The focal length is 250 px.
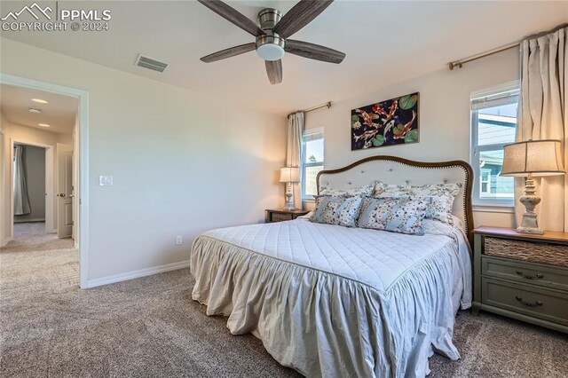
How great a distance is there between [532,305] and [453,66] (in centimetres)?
235

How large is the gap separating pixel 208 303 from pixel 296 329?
1062mm

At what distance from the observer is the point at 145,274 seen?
312cm

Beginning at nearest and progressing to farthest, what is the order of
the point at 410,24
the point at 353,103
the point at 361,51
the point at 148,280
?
the point at 410,24
the point at 361,51
the point at 148,280
the point at 353,103

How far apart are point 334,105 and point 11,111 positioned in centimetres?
522

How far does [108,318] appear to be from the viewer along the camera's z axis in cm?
208

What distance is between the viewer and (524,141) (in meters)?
2.08

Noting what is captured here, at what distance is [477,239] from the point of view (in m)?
2.20

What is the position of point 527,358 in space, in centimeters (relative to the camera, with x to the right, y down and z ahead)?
(155, 107, 161)

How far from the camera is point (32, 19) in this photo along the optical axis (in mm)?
2104

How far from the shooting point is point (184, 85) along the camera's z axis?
3.35 meters

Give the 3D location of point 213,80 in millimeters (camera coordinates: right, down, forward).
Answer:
(-886, -1366, 3186)

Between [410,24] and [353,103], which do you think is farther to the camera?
[353,103]

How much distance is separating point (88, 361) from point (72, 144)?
226 inches

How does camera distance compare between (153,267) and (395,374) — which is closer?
(395,374)

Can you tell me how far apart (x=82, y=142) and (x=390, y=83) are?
3.66 metres

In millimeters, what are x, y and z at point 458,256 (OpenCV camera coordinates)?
(1444, 562, 2100)

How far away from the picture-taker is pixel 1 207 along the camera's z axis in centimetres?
430

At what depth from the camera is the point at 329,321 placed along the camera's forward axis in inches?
49.8

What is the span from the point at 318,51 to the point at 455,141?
1870mm

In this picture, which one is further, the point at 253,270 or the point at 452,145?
the point at 452,145

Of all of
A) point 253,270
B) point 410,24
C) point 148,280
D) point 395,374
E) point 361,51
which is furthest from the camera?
point 148,280

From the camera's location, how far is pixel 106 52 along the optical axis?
2.56m
